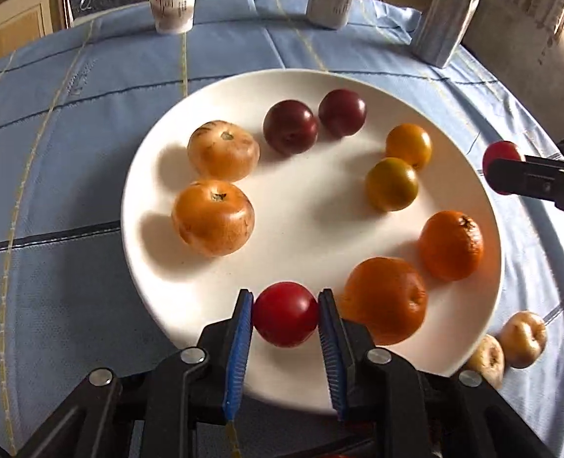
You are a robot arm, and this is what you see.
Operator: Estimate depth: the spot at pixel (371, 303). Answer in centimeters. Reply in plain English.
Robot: Along the camera's viewing axis, the spot at pixel (371, 303) is 13.4 cm out.
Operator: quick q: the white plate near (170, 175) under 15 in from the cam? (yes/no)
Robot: Yes
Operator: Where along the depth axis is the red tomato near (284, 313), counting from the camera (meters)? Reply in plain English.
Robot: The distance from the camera to the red tomato near (284, 313) is 0.111 m.
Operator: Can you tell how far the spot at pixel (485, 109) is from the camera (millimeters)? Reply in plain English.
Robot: Measured from the camera, the spot at pixel (485, 109) is 333 mm away.
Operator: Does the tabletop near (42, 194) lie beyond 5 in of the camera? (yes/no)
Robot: Yes
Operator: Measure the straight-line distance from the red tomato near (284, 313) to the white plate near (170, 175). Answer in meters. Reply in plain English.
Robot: Between the red tomato near (284, 313) and the white plate near (170, 175), the distance is 0.124 m.
